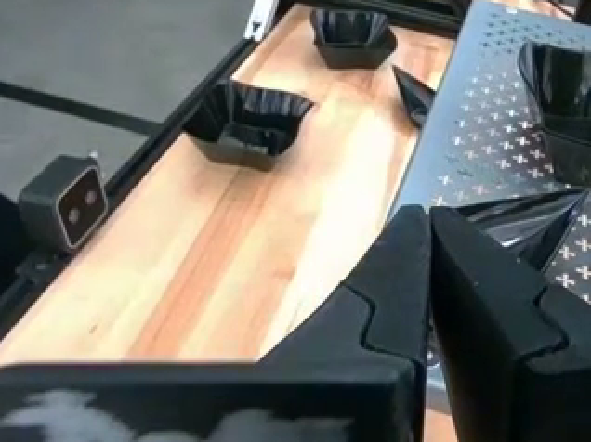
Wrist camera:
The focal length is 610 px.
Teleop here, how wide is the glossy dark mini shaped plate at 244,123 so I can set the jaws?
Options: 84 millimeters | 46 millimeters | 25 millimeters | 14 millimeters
84 millimeters
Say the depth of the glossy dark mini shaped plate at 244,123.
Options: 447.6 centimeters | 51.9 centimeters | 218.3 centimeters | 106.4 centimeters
51.9 centimeters
